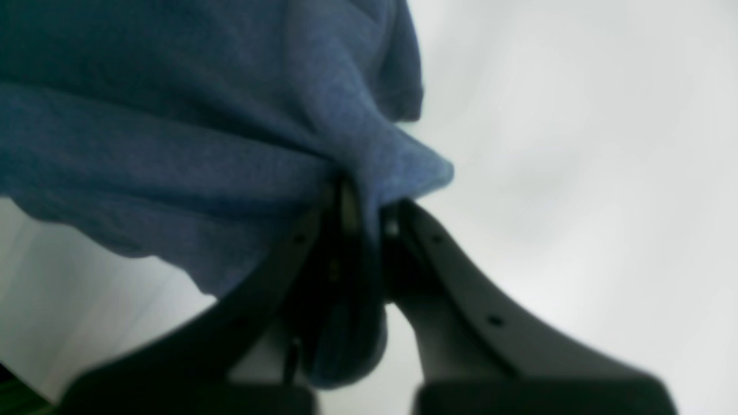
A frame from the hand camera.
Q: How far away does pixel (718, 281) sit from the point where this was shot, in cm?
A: 25.1 cm
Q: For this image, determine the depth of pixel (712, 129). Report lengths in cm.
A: 26.1 cm
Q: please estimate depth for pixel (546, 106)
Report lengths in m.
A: 0.262 m
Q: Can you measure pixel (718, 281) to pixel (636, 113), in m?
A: 0.152 m
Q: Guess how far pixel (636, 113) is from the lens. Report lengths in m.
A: 0.262 m
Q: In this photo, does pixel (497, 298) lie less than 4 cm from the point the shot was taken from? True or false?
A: False
